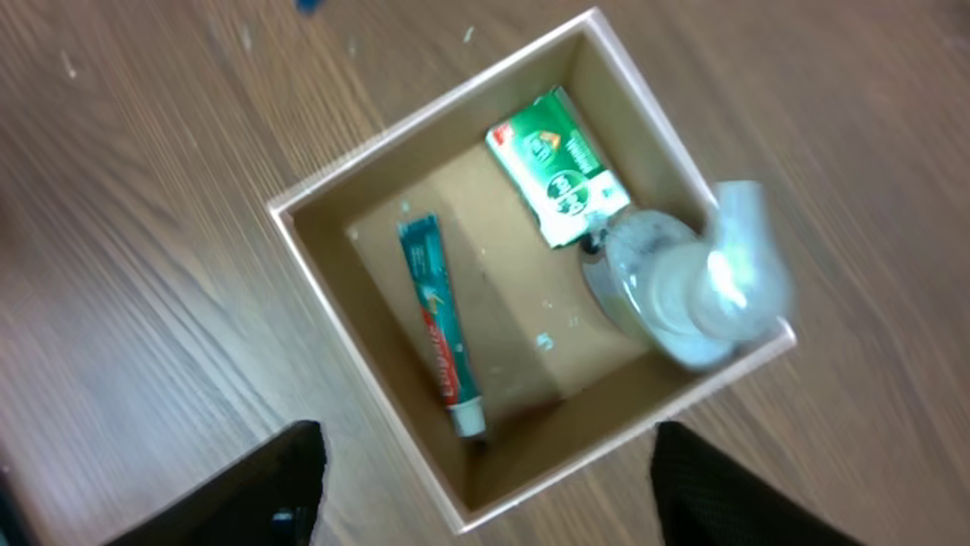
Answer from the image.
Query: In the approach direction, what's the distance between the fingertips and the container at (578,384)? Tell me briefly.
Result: Around 0.202m forward.
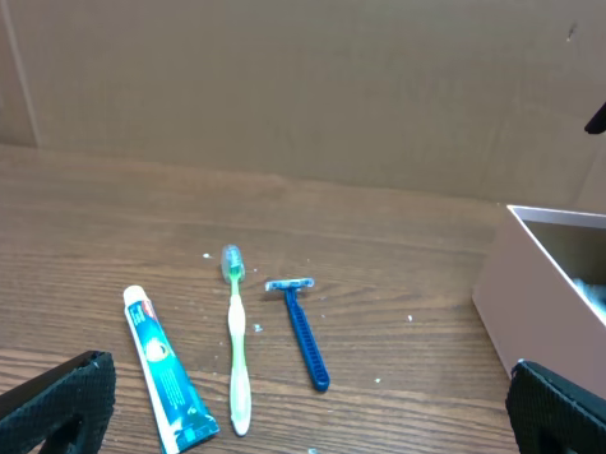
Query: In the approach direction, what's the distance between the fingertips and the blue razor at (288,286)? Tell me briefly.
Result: Around 0.239m forward.
